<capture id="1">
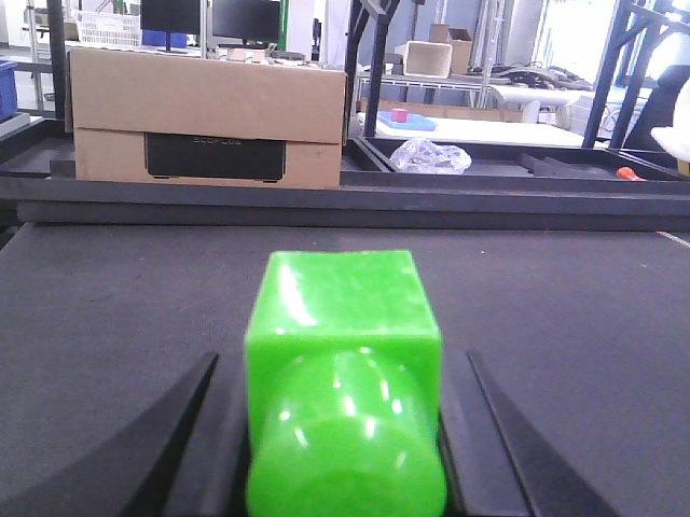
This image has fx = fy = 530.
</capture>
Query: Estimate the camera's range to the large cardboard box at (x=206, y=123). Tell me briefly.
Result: About 0.910 m.
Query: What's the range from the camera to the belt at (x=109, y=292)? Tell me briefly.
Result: 0.715 m from the camera.
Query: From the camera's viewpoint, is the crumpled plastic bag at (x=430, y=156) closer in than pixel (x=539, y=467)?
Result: No
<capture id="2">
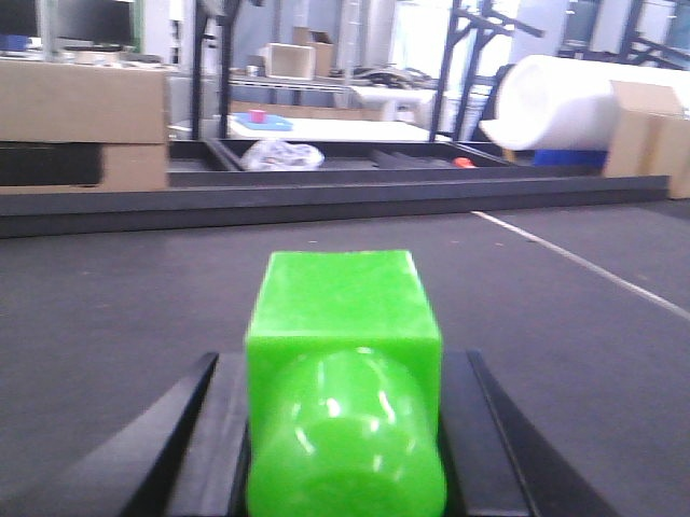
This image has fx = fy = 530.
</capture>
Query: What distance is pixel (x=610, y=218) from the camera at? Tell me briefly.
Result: Approximately 1.331 m.
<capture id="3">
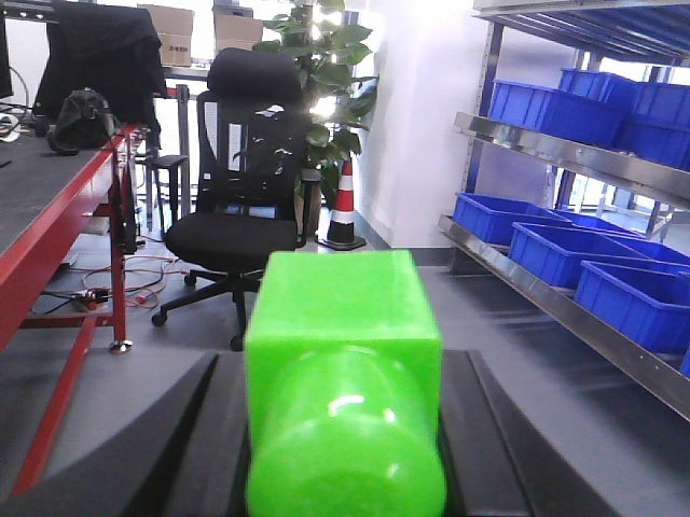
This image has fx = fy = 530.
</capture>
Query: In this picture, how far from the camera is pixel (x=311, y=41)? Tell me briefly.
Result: Estimated at 2.911 m.
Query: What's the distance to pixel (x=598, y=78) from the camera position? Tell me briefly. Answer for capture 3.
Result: 2.324 m from the camera.
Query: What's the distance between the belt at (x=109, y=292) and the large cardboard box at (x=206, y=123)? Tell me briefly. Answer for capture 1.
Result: About 0.341 m.
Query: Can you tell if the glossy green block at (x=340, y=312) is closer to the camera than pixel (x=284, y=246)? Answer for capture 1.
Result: Yes
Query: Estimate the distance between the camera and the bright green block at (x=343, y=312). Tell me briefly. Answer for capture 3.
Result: Somewhere near 0.094 m.
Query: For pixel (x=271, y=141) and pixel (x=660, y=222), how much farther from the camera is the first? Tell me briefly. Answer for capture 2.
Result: About 0.511 m.
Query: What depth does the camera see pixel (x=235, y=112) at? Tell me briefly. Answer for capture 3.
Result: Close to 2.262 m.
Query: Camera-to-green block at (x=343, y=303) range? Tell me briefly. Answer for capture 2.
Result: Looks like 0.098 m.
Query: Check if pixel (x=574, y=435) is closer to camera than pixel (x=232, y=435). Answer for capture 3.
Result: No
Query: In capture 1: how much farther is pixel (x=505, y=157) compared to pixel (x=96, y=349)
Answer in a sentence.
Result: The gap is 1.412 m.
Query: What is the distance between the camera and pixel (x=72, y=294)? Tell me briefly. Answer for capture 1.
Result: Looks like 0.701 m.
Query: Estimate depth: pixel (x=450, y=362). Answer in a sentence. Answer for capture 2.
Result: It's about 0.110 m away.
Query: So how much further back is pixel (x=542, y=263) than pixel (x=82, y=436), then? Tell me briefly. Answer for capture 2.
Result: Roughly 0.523 m farther from the camera.
